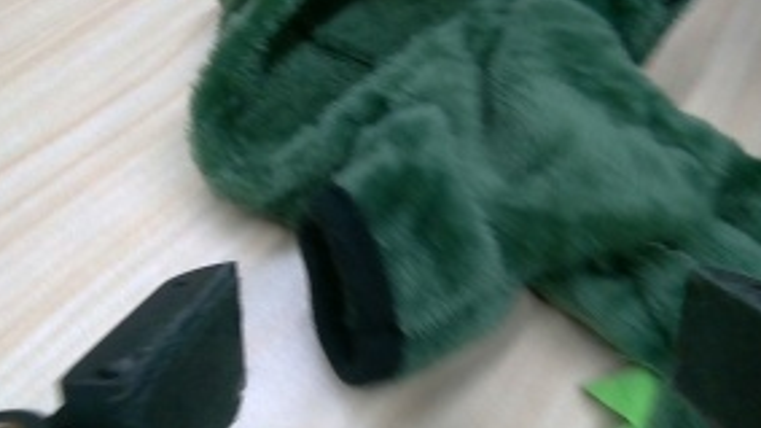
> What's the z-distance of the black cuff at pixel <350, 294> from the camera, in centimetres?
13.9 cm
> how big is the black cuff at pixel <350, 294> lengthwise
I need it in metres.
0.048 m
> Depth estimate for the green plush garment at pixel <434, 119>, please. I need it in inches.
6.3 in
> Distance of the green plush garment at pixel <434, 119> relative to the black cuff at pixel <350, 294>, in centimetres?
5.6 cm
